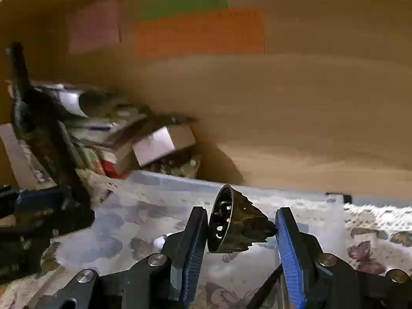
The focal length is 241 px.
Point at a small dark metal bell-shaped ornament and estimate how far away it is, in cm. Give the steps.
Position in the image: (236, 226)
Edges: (209, 252), (254, 205)
Size in the image = sqrt((254 - 209)**2 + (252 - 205)**2) = 65 px
Real size ~ 3.1 cm
Distance from the camera = focal length * real size / size in the image = 241 * 3.1 / 65 = 11.5 cm
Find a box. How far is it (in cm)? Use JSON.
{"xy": [283, 304], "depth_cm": 19.8}
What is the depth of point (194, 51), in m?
0.318
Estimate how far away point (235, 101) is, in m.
0.345
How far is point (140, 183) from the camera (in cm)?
30.0
